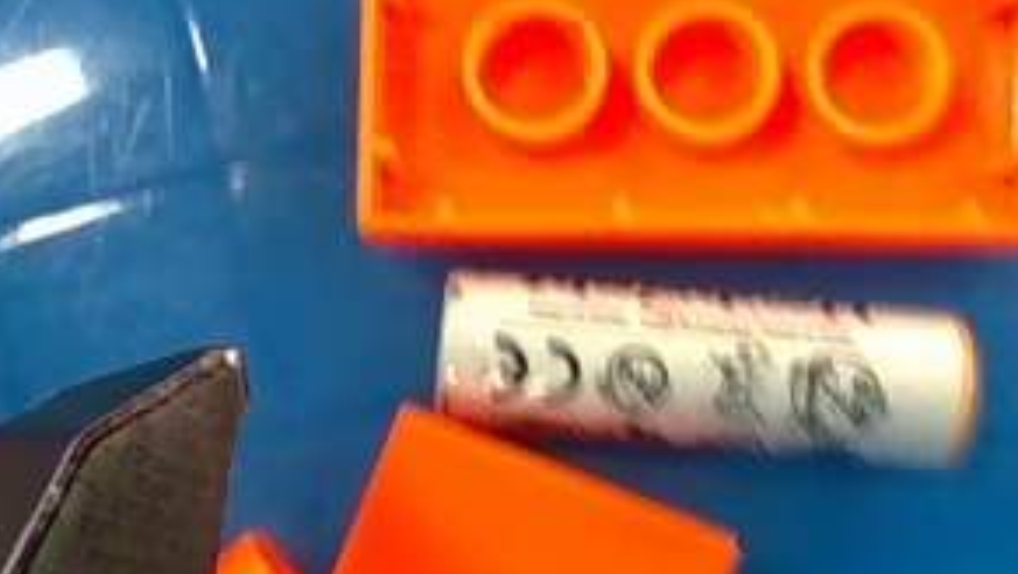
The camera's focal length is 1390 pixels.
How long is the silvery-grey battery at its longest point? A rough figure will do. Approx. 5 centimetres.
